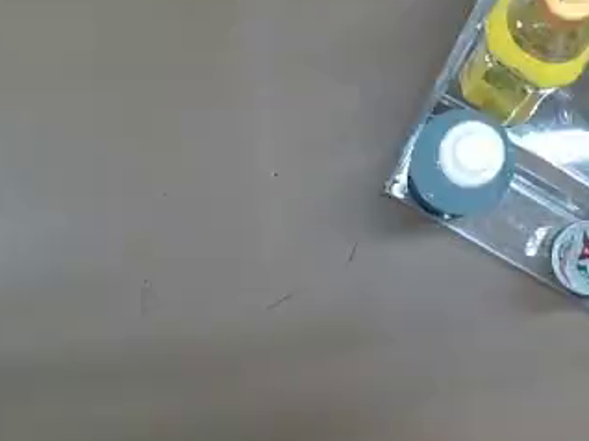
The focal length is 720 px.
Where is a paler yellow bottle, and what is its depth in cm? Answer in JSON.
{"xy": [547, 23], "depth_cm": 35.0}
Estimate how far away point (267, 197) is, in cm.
65.2
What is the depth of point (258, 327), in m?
0.661
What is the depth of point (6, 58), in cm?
64.1
